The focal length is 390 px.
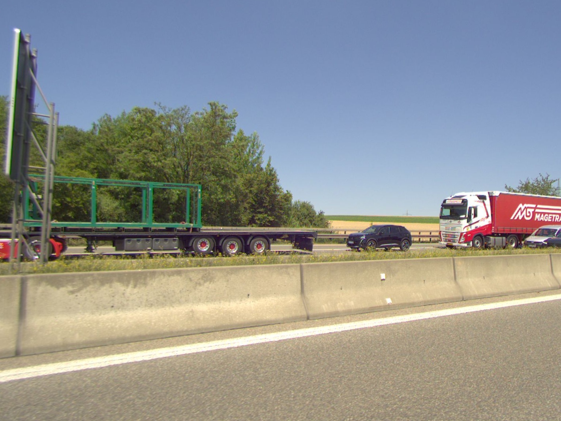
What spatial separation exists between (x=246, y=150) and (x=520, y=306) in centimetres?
4077

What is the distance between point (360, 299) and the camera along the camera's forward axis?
6.37m

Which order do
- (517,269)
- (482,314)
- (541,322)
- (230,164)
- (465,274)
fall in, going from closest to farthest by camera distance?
1. (541,322)
2. (482,314)
3. (465,274)
4. (517,269)
5. (230,164)

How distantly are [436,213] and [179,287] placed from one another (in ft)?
83.0

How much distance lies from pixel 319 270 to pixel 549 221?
3061cm

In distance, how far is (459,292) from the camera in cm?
735

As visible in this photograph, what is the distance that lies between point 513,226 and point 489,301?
2386 centimetres

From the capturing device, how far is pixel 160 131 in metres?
36.9

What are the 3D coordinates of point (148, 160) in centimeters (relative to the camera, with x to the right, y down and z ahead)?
(-1217, -448, 3771)

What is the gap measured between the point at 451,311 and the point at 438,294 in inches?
37.9

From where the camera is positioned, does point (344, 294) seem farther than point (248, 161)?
No

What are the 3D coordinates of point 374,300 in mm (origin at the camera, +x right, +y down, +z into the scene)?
(1608, 1477, 6488)

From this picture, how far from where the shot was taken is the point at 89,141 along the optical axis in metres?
35.8

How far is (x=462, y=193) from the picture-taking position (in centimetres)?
2543

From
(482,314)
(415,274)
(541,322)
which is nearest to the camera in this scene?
(541,322)

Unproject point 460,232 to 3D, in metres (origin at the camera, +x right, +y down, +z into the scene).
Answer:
(12.03, 1.37, 24.91)

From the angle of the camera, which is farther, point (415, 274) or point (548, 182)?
point (548, 182)

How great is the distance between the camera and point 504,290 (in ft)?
26.2

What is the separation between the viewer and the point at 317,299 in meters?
6.08

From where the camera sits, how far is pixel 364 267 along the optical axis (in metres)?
6.66

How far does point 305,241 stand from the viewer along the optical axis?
20.0m

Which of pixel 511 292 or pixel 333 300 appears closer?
pixel 333 300

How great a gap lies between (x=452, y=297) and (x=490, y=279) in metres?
1.40
